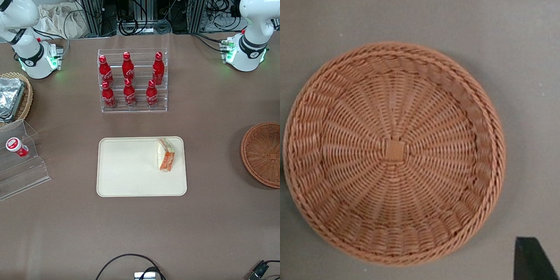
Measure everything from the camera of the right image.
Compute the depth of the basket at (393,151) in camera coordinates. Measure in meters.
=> 0.610 meters
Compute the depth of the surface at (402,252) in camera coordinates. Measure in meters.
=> 0.604 meters
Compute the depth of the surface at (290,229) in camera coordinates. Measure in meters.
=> 0.665 meters
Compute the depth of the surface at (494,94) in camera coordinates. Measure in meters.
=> 0.601 meters
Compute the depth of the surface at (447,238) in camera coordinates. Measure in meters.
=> 0.592 meters
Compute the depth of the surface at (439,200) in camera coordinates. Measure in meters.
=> 0.617 meters
